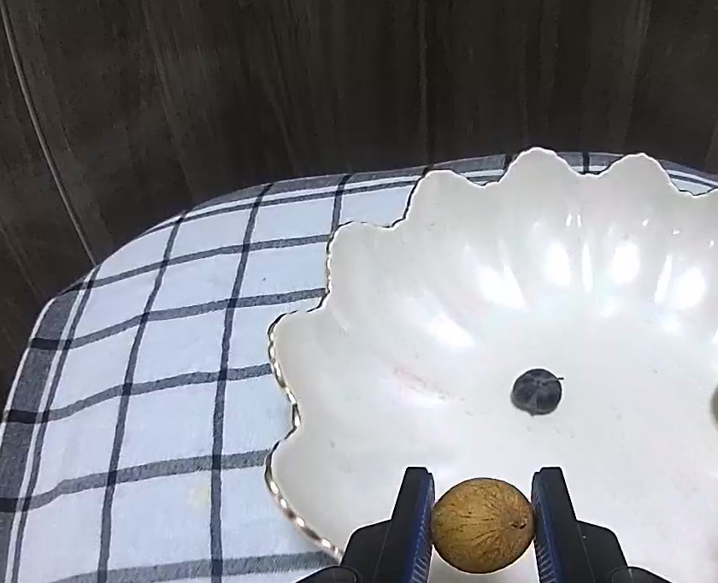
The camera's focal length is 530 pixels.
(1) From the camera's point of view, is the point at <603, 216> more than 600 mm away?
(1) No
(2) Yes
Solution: (1)
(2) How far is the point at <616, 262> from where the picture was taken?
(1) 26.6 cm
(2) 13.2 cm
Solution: (1)
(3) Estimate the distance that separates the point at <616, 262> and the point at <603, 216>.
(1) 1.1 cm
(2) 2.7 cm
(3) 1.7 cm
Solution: (2)
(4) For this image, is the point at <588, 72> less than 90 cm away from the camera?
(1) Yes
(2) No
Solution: (1)
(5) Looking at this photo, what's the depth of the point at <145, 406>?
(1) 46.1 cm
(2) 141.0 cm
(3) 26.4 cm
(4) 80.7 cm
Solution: (3)
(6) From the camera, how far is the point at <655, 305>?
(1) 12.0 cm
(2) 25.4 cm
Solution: (2)
